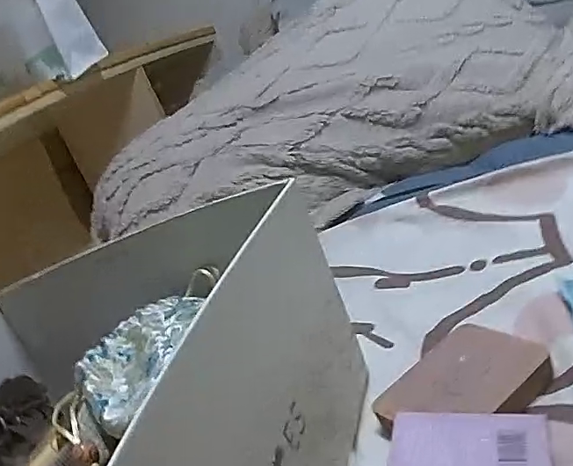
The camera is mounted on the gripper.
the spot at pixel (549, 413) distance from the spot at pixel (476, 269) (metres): 0.148
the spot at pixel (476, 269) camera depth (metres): 0.339
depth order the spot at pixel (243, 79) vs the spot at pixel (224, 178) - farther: spot at pixel (243, 79)
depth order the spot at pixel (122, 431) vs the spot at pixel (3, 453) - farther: spot at pixel (3, 453)
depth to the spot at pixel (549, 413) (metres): 0.201
